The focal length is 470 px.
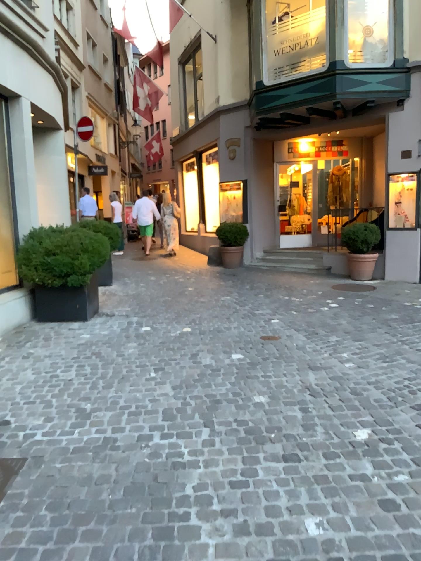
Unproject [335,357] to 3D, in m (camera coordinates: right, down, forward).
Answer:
(1.10, 0.72, 4.10)

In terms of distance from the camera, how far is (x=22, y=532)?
1923 millimetres

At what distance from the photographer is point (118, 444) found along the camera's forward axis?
2635 millimetres

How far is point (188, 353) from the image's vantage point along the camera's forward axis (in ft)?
14.0

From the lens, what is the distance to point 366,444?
8.54ft

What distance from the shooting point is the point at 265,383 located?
3.52m

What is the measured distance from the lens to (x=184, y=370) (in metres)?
3.83

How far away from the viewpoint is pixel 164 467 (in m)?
2.41

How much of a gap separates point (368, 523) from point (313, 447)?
0.64 meters

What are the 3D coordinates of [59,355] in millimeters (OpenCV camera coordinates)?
(-1341, 720, 4195)

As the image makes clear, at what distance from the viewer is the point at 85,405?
316 cm

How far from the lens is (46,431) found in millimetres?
2811

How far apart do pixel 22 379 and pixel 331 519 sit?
260 centimetres

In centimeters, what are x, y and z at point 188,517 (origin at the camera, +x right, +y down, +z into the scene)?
(-9, 104, 202)

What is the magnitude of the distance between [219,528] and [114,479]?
621mm

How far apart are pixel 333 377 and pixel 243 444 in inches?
51.4
